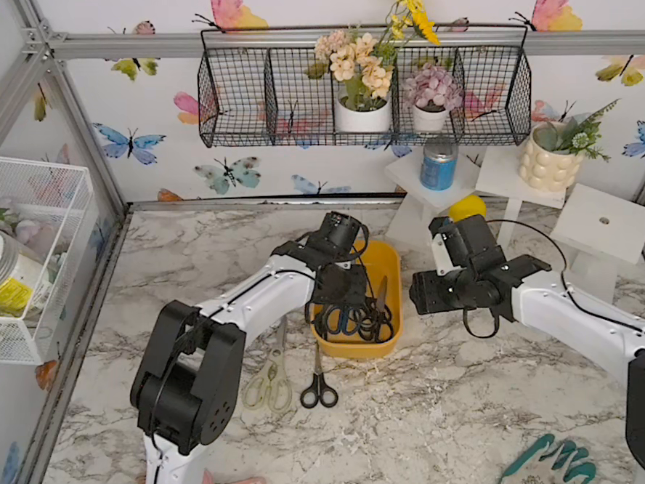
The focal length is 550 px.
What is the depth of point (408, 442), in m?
0.896
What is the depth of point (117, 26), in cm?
95.5
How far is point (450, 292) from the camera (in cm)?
80.8
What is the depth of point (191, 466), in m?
0.571
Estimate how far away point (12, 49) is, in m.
0.917
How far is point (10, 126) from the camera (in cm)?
83.9
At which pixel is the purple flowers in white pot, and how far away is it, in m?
(431, 91), 0.897 m
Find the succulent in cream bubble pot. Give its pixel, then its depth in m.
(553, 153), 0.879 m
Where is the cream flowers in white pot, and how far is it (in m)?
(361, 69), 0.823 m
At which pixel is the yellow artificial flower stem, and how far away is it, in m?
(410, 11), 0.833 m
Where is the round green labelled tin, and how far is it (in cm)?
(6, 272), 64.4 cm
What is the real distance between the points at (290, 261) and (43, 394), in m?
0.611
